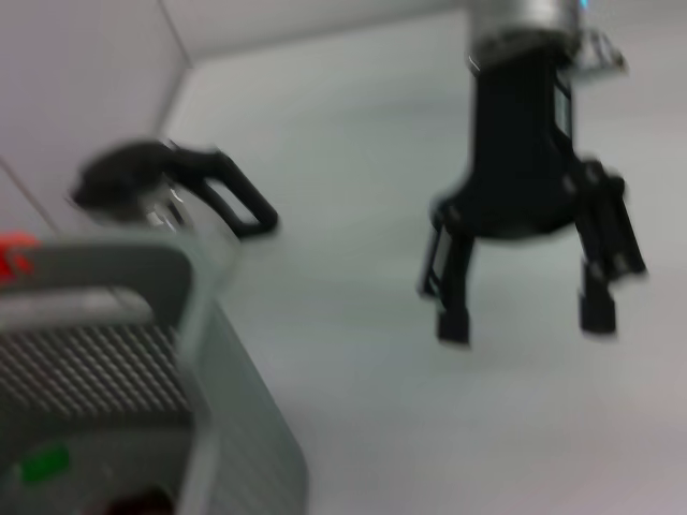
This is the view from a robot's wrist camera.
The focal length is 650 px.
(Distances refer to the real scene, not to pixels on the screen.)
| direct distance the spot at (639,238)–the spot at (50,181) | 47 cm. |
| 3D distance between the spot at (282,134) and the spot at (120,77) | 18 cm. |
| depth of the spot at (50,181) | 55 cm. |
| distance from camera to the spot at (120,77) | 68 cm. |
| depth to the spot at (468,433) | 40 cm. |
| lens-to-spot at (537,275) distance | 47 cm. |
| d(the spot at (468,433), the spot at (537,275)) | 13 cm. |
